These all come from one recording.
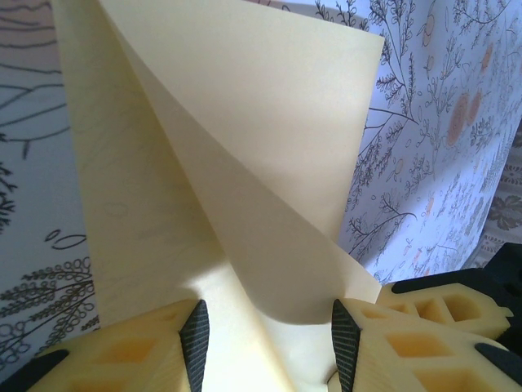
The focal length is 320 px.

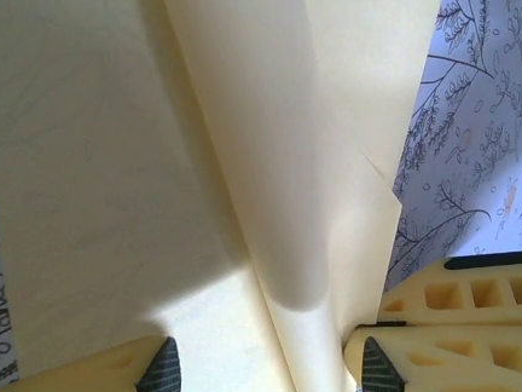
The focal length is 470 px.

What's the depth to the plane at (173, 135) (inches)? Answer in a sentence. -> The camera sees the plane at (173, 135) at a depth of 3.1 inches.
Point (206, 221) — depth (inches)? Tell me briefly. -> Looking through the camera, point (206, 221) is about 3.6 inches away.
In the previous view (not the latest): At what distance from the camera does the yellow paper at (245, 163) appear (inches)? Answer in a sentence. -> The picture puts the yellow paper at (245, 163) at a depth of 3.5 inches.
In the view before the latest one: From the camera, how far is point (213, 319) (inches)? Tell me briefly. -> The picture puts point (213, 319) at a depth of 4.0 inches.
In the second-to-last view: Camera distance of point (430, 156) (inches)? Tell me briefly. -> The camera is separated from point (430, 156) by 8.3 inches.
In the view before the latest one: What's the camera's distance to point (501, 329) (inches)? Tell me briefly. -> In camera coordinates, point (501, 329) has a depth of 4.2 inches.
